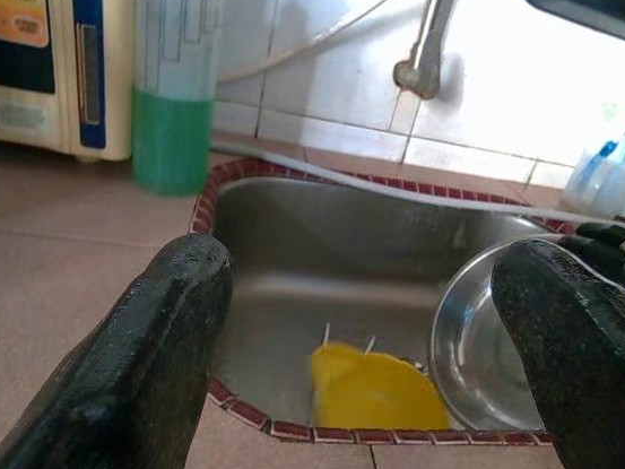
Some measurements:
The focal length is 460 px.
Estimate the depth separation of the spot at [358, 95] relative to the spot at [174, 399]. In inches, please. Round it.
Looks like 19in.
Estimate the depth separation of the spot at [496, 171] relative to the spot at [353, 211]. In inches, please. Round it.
Looks like 4in.
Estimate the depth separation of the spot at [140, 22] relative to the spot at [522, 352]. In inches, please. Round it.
Looks like 9in.
